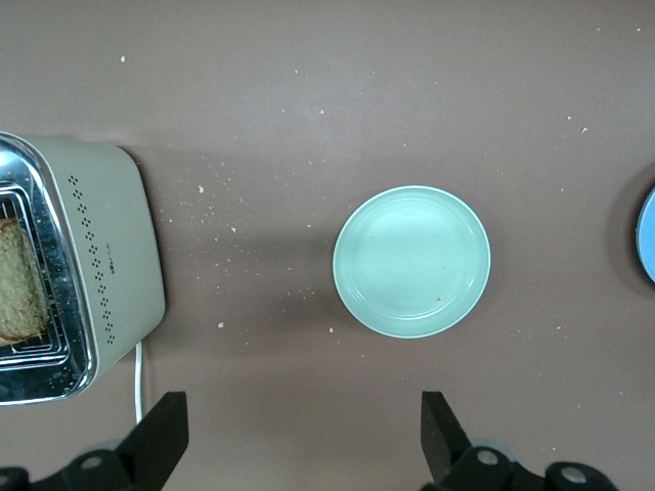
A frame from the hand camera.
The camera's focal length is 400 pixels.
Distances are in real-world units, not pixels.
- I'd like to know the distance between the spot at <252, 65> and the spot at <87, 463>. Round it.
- 18 inches
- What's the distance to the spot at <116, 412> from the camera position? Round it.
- 23 inches
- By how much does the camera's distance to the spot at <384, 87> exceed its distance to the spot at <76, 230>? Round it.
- 5 inches
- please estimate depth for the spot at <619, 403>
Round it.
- 22 inches
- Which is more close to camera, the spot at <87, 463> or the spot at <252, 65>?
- The spot at <87, 463>
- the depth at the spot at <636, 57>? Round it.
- 19 inches
